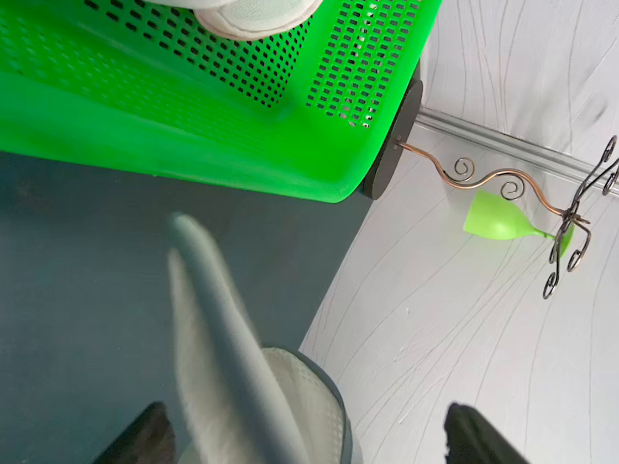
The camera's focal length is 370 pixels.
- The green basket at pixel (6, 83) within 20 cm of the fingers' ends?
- Yes.
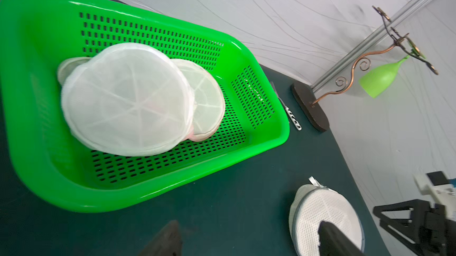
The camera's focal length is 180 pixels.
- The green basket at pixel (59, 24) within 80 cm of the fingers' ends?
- Yes.
